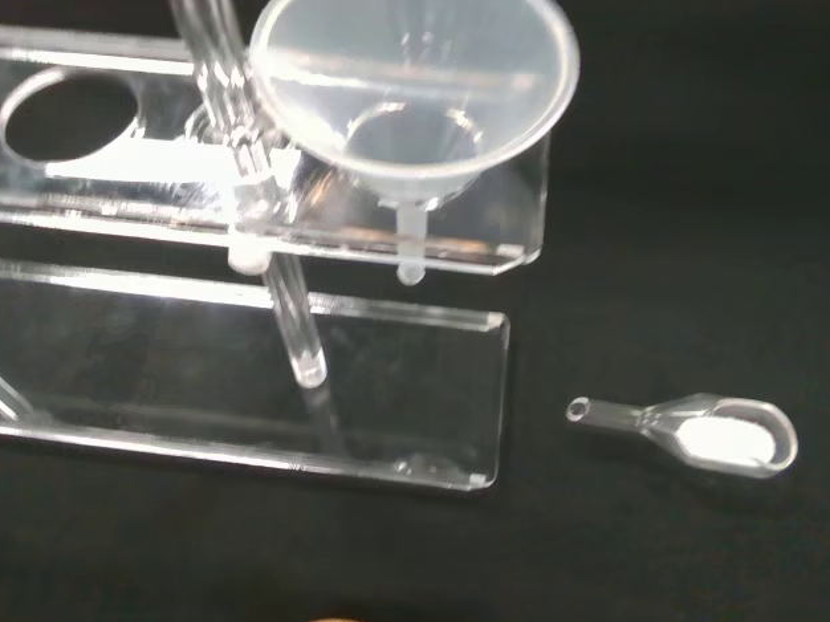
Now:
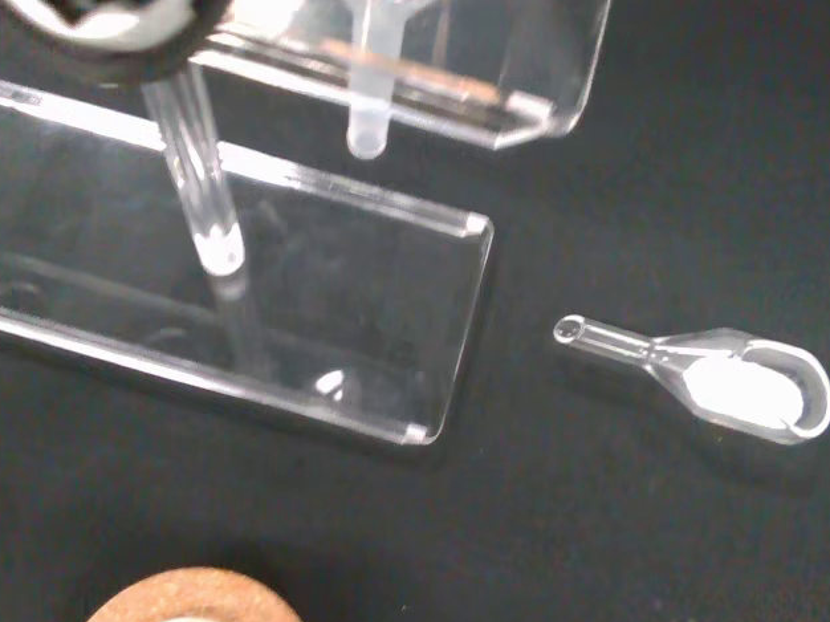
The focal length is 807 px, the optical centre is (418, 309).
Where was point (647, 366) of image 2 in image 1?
[644, 431]
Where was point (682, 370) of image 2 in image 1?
[673, 430]
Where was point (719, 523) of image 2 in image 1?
[719, 550]
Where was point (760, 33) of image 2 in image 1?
[699, 158]
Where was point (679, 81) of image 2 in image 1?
[639, 205]
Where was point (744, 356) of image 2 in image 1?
[716, 413]
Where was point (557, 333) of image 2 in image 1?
[570, 412]
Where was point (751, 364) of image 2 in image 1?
[727, 418]
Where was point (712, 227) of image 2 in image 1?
[681, 316]
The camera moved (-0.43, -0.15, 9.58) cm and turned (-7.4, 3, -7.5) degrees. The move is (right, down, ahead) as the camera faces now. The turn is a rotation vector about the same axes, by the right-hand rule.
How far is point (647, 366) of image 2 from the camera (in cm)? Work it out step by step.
Match in image 1: (644, 431)
Lens distortion: small
Without the rotation = (644, 431) rotated by (7.4, -3, 7.5) degrees = (586, 350)
Parallax in x = 586 - 647 = -61 px
Pixels from centre = 586 - 418 = 168 px
Depth = (focal length × move right - pixels from centre × move ahead) / parallax = (807 × (-0.43) - 168 × 9.58) / (-61) = (-347.01 - 1609.44) / (-61) = -1956.45 / (-61) = 32.1 cm
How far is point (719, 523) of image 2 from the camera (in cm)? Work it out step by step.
Match in image 1: (719, 550)
Lens distortion: small
Without the rotation = (719, 550) rotated by (7.4, -3, 7.5) degrees = (638, 470)
Parallax in x = 638 - 719 = -81 px
Pixels from centre = 638 - 418 = 220 px
Depth = (focal length × move right - pixels from centre × move ahead) / parallax = (807 × (-0.43) - 220 × 9.58) / (-81) = (-347.01 - 2107.6) / (-81) = -2454.61 / (-81) = 30.3 cm
